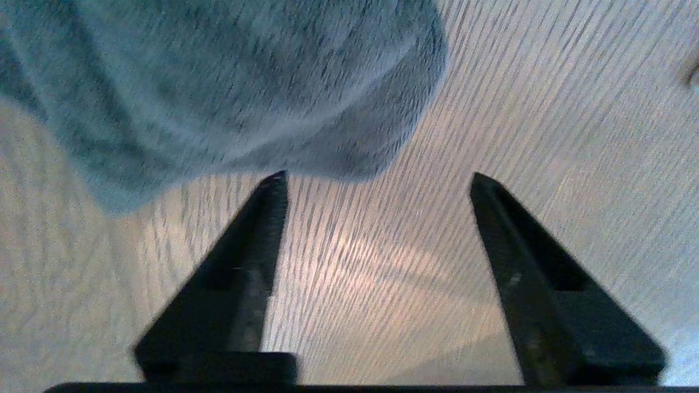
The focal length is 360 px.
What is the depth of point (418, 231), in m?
0.226
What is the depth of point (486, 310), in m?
0.283
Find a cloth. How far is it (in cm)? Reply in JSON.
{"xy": [229, 82], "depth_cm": 13.1}
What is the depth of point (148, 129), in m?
0.149
